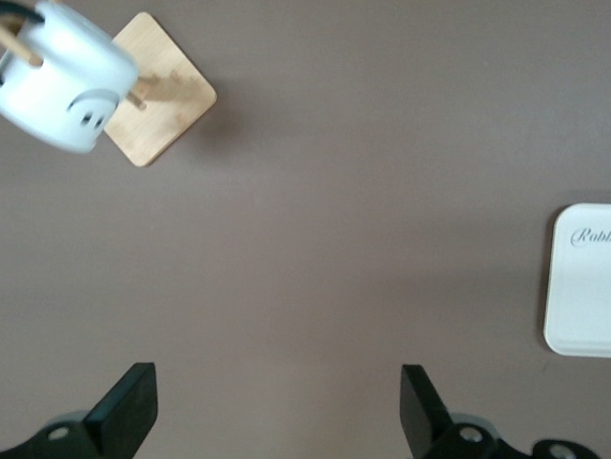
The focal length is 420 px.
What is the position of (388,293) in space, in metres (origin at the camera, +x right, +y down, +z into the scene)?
(0.123, 0.095, 0.613)

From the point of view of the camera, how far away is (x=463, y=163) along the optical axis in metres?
0.585

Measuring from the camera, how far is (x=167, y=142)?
1.959 feet

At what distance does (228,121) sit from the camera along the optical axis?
597mm

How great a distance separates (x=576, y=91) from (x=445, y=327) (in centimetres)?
37.7

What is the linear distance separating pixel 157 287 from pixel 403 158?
1.356 ft

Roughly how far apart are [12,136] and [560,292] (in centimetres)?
84.1

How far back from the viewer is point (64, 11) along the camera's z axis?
1.046 ft

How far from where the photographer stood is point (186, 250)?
623 mm

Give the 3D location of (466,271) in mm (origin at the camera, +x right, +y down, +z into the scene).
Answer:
(234, 61, 603)

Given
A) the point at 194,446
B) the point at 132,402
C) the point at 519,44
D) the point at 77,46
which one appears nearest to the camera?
the point at 132,402

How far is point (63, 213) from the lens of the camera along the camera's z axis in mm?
627

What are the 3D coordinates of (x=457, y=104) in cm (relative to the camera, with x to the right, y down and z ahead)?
(21.2, -17.5, 57.7)

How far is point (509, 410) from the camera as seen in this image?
0.623 metres

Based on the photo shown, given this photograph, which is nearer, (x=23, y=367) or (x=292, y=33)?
(x=292, y=33)

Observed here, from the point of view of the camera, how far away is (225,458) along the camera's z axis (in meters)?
0.658

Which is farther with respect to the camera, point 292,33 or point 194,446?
point 194,446

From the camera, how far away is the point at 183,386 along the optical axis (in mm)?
648

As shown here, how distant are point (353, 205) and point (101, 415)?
50.9 cm

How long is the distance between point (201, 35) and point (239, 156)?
17.8 centimetres

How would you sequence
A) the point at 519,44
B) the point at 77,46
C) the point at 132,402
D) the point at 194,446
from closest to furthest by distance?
1. the point at 132,402
2. the point at 77,46
3. the point at 519,44
4. the point at 194,446

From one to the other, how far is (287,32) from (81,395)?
25.25 inches

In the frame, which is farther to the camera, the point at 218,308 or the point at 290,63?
the point at 218,308
